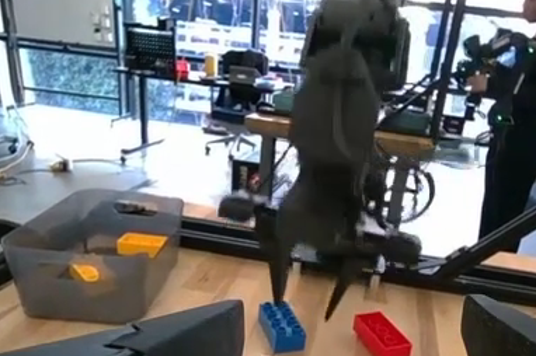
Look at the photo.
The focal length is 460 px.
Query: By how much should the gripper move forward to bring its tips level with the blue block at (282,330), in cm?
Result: That'd be 30.0 cm.
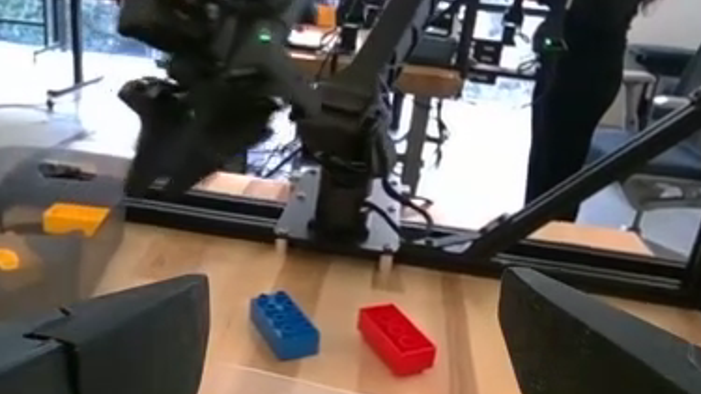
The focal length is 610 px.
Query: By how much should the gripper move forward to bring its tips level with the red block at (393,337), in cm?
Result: That'd be 30.9 cm.
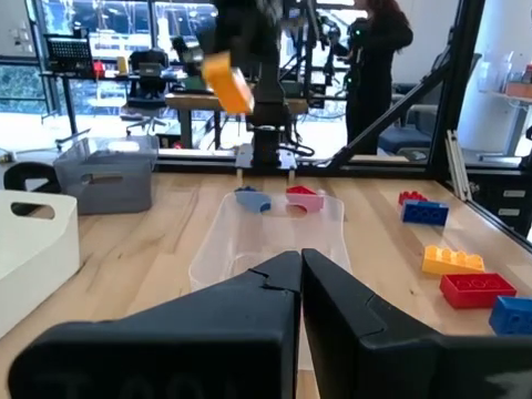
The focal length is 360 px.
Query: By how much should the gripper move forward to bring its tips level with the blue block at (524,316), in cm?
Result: That'd be 18.1 cm.
